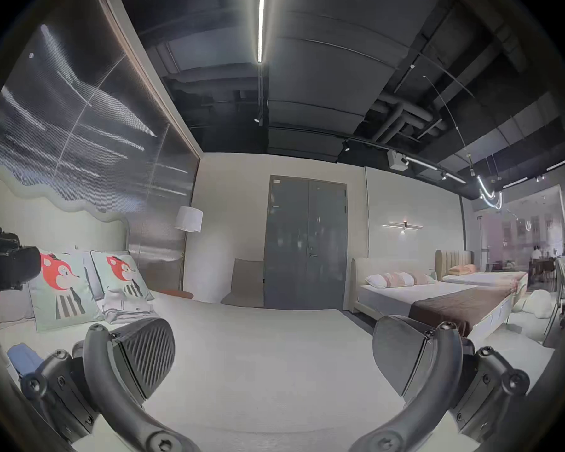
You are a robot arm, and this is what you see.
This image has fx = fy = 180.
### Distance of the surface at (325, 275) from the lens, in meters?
About 2.922 m.

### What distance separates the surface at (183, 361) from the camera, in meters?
About 0.456 m.

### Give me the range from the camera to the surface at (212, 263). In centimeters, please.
About 275.5 cm.

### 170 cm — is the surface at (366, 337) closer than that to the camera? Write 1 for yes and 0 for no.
1

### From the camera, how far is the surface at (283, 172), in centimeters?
About 315.0 cm.

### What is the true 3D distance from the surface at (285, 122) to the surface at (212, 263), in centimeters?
About 246.6 cm.

